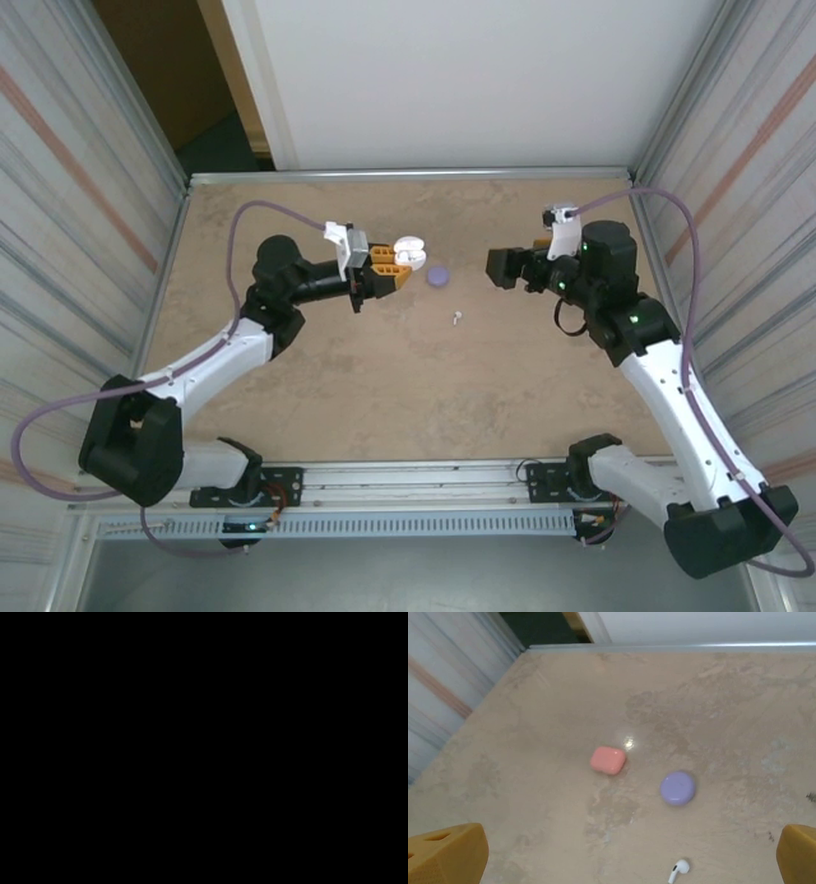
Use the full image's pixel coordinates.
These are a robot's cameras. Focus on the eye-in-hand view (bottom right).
**For the pink case at column 608, row 760, what's the left/right correction for the gripper? [centimetres] Use signs: + is right.**
-4.2

**Which way should I jog the tool to line it up with the purple case at column 677, row 788, left or right?**
right

**What's the forward offset of the purple case at column 677, row 788 from the fingertips along the tool axis? [centimetres]**
26.2

